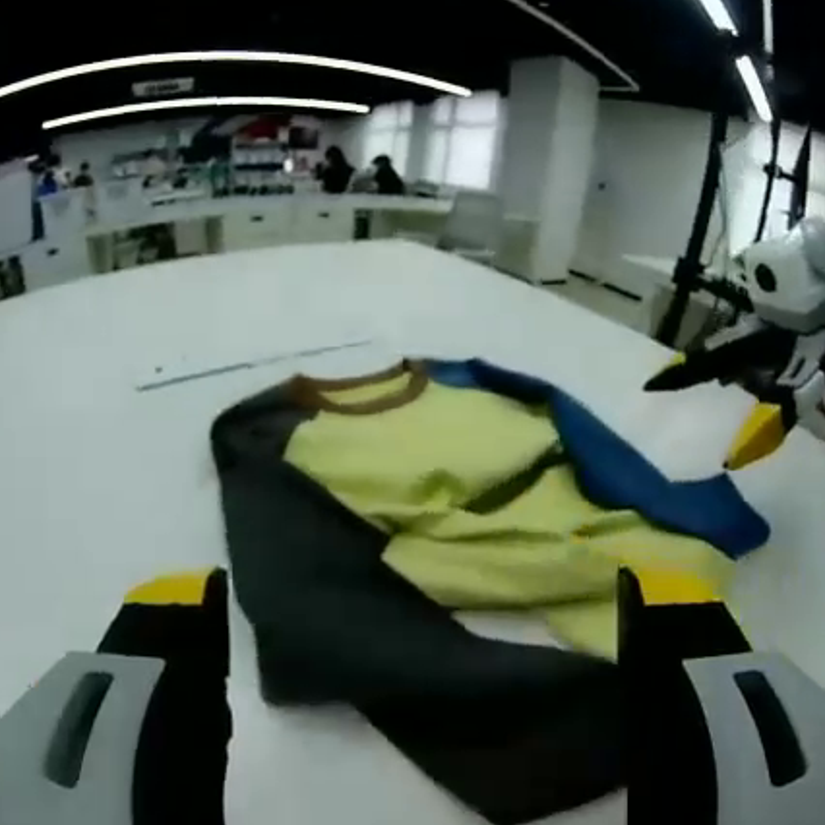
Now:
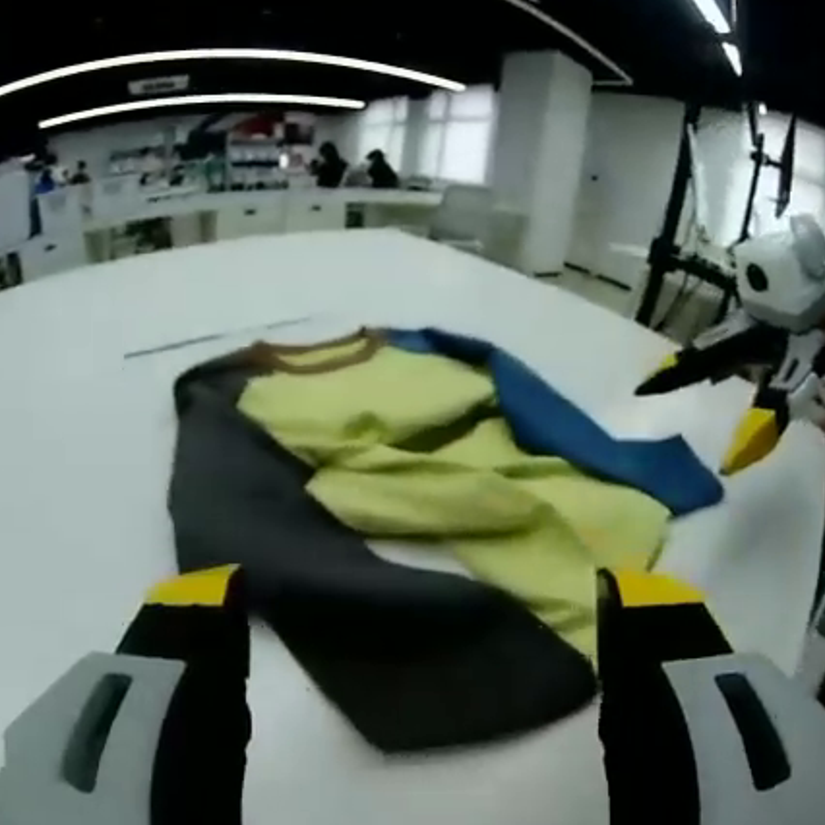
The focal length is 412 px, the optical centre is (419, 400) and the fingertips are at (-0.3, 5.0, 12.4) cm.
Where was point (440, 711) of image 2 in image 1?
[548, 781]
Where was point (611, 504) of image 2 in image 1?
[678, 557]
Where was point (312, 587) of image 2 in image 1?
[401, 669]
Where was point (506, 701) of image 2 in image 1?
[608, 762]
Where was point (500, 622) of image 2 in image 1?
[594, 687]
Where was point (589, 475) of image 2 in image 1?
[657, 527]
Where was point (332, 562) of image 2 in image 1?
[419, 641]
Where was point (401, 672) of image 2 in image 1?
[510, 751]
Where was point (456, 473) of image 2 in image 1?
[547, 542]
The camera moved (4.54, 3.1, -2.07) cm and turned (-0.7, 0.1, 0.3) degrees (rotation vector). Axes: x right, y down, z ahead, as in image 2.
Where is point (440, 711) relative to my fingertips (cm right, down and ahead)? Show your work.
Match in image 1: (548, 781)
Lens distortion: too large to triangulate
Estimated depth ≈ 12.9 cm
Right of the camera ≈ 0.8 cm
Down from the camera ≈ 12.4 cm
Offset = (right, down, depth) − fingertips = (0.8, 12.4, 12.9) − (-0.3, 5.0, 12.4) = (1.1, 7.4, 0.5) cm
Would the fingertips close on that exact spot? no
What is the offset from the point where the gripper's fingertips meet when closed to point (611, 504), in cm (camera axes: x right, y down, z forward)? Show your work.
Match in image 1: (678, 557)
Lens distortion: too large to triangulate
Estimated depth ≈ 24.4 cm
Right of the camera ≈ 12.6 cm
Down from the camera ≈ 6.9 cm
Offset = (right, down, depth) − fingertips = (12.6, 6.9, 24.4) − (-0.3, 5.0, 12.4) = (12.9, 1.9, 12.0) cm
Would the fingertips close on that exact spot? no
